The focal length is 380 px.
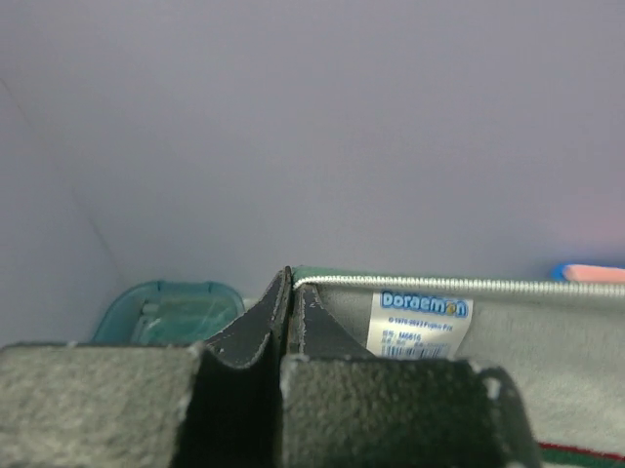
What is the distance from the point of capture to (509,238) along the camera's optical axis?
0.642 metres

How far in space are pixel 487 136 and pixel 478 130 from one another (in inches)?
0.69

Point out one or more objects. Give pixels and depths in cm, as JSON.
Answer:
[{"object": "white label", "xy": [422, 322], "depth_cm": 13.5}]

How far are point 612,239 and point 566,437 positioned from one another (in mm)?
627

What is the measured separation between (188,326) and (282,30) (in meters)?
0.553

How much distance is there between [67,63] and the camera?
45.0 centimetres

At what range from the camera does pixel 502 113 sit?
1.570 feet

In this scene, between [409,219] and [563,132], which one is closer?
[563,132]

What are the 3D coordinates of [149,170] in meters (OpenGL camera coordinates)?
(-0.237, 0.098, -0.560)

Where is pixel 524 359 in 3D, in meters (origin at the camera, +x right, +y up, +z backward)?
(0.081, -0.047, -0.144)

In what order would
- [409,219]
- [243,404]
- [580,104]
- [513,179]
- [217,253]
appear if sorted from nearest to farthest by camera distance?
1. [243,404]
2. [580,104]
3. [513,179]
4. [409,219]
5. [217,253]

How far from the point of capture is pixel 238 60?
1.448 feet

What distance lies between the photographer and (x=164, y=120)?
0.499 m

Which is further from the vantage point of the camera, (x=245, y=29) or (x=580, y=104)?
(x=580, y=104)

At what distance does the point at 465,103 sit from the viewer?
470 mm

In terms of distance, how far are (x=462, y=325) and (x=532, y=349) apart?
0.103 ft

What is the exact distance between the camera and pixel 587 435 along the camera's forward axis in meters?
0.158

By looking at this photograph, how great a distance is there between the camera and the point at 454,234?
0.640 meters
